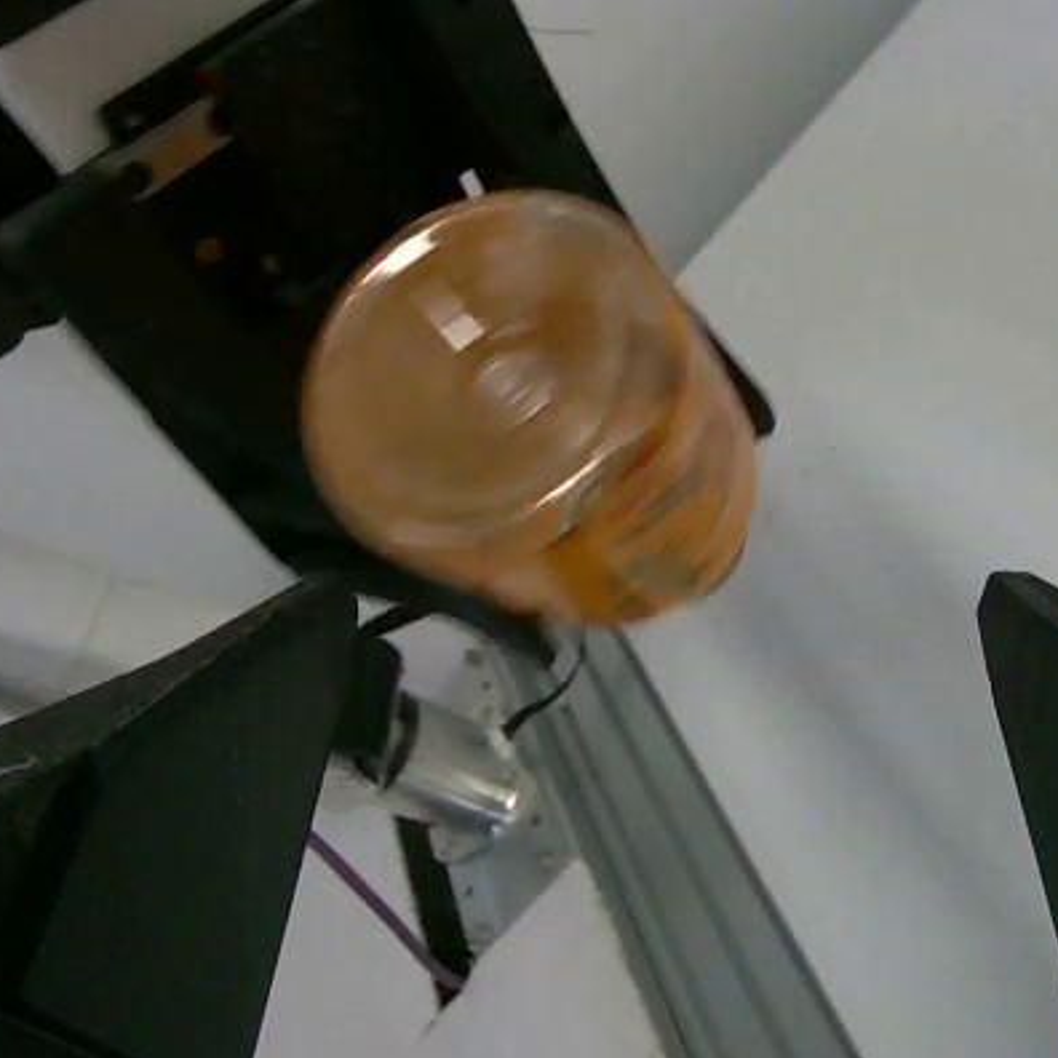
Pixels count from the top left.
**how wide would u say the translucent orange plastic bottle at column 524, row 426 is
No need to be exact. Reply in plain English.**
The width across the translucent orange plastic bottle at column 524, row 426 works out to 7 cm.

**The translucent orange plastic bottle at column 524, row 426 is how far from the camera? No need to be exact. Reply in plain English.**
The distance from the camera to the translucent orange plastic bottle at column 524, row 426 is 17 cm.

